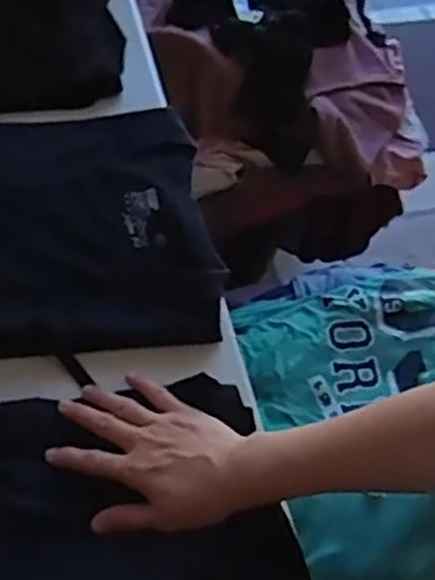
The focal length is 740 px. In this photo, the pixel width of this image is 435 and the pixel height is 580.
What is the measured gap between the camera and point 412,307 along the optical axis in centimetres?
84.9

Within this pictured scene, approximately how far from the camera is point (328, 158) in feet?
3.471

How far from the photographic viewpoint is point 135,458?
50.7 centimetres

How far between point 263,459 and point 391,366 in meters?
0.391

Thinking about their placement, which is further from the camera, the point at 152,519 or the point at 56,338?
the point at 56,338

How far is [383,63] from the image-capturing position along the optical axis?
1111mm

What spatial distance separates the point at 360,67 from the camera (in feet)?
3.522

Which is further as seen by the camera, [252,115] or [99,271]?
[252,115]

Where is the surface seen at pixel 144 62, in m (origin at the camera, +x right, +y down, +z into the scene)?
(-0.074, -0.229, 0.747)

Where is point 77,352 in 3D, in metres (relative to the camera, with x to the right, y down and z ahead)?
(-0.111, 0.049, 0.579)

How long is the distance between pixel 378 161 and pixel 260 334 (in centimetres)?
36.1

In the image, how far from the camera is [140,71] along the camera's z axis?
2.421 ft

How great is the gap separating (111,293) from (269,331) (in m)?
0.312

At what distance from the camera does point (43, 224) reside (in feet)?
1.954

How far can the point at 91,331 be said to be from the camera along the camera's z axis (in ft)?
1.897

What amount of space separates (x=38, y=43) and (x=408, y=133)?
1.949 feet

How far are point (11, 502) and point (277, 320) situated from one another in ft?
1.427

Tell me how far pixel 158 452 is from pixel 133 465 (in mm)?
19

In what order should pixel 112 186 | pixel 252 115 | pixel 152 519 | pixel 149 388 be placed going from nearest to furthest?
pixel 152 519
pixel 149 388
pixel 112 186
pixel 252 115

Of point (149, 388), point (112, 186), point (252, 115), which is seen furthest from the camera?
point (252, 115)

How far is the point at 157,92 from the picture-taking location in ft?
2.362

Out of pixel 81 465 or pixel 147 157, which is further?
pixel 147 157

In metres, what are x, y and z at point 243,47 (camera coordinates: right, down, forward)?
(0.034, -0.325, 1.008)
